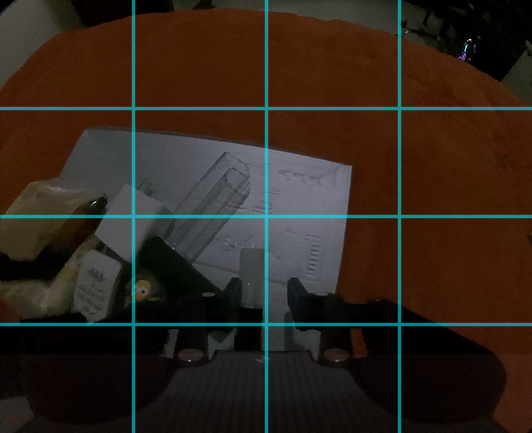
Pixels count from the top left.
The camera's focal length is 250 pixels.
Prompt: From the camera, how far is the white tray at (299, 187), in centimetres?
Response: 24.6 cm

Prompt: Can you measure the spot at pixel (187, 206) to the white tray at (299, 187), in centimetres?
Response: 11.4 cm

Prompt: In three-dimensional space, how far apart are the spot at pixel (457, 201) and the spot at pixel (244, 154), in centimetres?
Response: 28.0 cm

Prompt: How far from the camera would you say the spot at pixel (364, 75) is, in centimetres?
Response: 32.7 cm

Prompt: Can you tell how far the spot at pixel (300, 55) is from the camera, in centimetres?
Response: 34.3 cm

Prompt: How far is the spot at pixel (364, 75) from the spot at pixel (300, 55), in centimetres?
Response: 11.3 cm

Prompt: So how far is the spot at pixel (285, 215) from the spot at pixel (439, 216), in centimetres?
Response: 19.7 cm

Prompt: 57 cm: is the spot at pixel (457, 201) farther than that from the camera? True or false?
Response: false

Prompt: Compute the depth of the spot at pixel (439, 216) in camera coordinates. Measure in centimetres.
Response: 25.6 cm

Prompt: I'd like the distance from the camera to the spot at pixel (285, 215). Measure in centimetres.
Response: 23.6 cm

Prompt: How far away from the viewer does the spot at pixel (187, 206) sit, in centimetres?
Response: 23.7 cm

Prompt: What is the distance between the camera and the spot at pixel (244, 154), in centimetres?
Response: 25.6 cm

